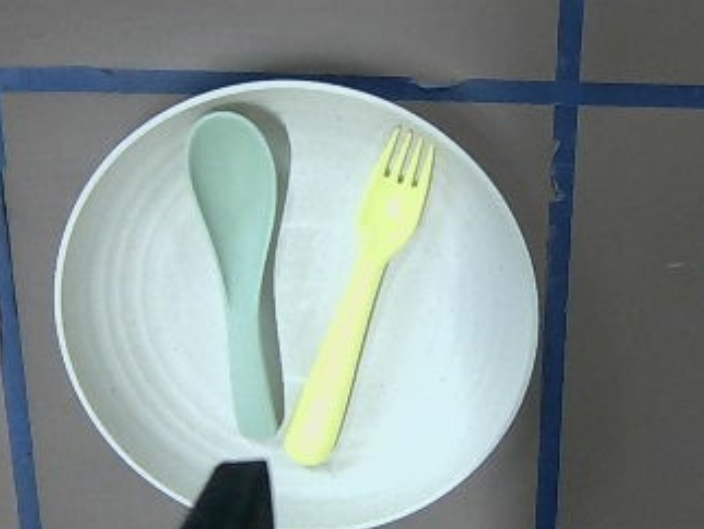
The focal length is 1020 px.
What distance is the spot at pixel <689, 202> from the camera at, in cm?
around 42.1 cm
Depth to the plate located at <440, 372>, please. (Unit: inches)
around 18.0 in
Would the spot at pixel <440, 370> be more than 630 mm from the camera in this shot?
no
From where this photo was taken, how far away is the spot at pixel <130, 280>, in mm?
around 465 mm
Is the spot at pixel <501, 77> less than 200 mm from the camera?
no
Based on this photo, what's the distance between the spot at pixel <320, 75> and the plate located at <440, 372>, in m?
around 0.140 m
